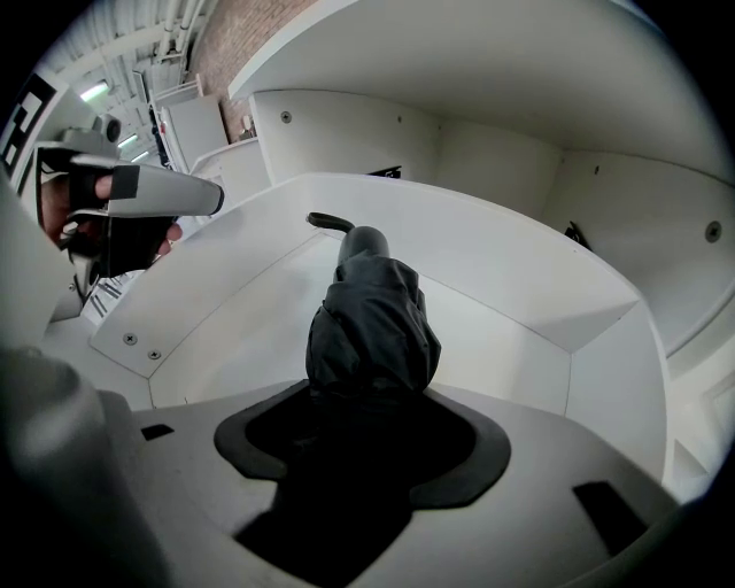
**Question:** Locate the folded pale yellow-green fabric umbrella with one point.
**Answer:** folded pale yellow-green fabric umbrella not found

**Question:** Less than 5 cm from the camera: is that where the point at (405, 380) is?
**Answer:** no

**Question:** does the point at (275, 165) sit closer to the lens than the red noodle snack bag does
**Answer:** not in frame

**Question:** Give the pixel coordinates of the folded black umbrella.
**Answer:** (371, 317)

